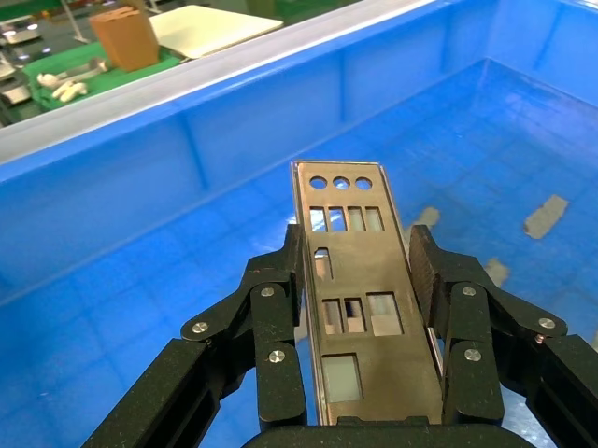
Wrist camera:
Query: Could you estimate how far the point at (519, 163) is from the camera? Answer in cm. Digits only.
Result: 26.9
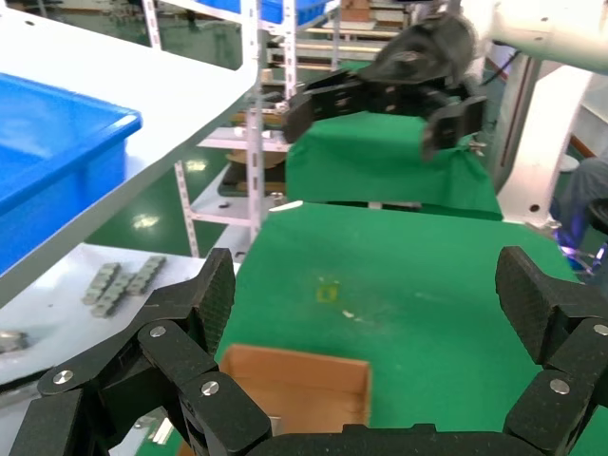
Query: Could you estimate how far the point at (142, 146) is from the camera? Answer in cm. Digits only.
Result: 46.1
